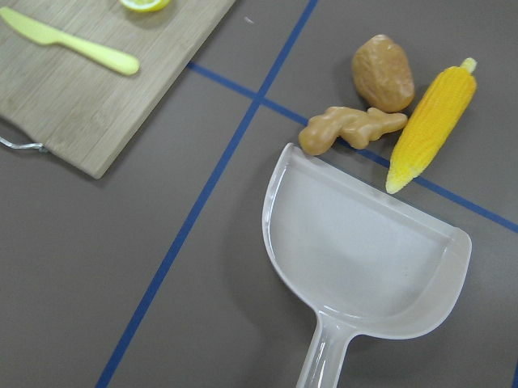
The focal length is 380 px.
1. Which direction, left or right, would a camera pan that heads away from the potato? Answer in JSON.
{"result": "left"}
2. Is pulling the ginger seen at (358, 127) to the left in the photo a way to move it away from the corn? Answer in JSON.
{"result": "yes"}
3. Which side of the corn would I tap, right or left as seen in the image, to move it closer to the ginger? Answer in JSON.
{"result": "right"}
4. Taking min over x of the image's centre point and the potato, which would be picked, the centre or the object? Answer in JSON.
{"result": "the centre"}
